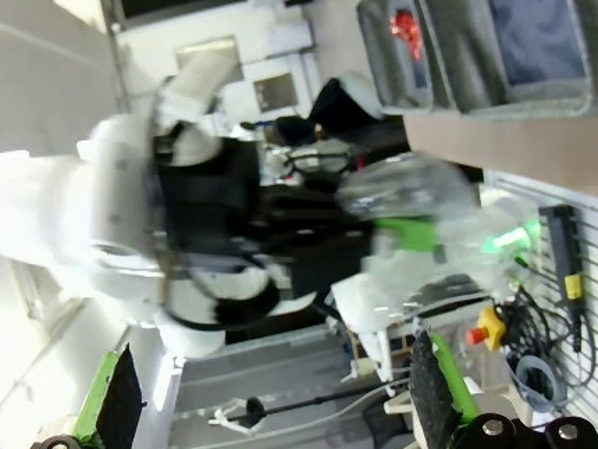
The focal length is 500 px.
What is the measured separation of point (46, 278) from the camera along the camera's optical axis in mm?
3030

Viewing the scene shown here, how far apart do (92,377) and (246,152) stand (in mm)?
3498

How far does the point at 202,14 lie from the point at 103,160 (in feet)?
22.03

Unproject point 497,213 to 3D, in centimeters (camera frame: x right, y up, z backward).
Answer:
(39.3, 2.1, -96.2)

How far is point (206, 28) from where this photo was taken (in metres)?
6.33

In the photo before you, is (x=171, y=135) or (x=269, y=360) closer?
(x=171, y=135)

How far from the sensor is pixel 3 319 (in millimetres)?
2361

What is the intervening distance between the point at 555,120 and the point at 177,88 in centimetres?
45.9

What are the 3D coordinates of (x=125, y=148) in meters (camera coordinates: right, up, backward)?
(-0.102, 0.045, -0.288)

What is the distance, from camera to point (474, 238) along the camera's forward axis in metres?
0.94

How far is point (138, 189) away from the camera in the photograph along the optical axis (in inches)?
11.56

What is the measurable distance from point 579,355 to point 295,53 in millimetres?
6229

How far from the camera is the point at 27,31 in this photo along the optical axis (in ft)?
11.36

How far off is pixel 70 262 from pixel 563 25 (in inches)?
20.53

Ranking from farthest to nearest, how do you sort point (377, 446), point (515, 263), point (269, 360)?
point (269, 360) > point (377, 446) > point (515, 263)

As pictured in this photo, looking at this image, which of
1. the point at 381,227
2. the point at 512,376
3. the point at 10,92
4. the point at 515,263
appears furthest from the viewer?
the point at 10,92

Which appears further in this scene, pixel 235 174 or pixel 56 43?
pixel 56 43

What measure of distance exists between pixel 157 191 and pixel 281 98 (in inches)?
254.38

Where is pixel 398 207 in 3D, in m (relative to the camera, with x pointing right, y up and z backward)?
(0.063, 0.010, -0.317)

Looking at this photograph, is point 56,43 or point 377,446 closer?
point 377,446

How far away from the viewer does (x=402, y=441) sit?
11.505 ft

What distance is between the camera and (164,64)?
20.894 feet

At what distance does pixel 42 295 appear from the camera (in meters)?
2.89
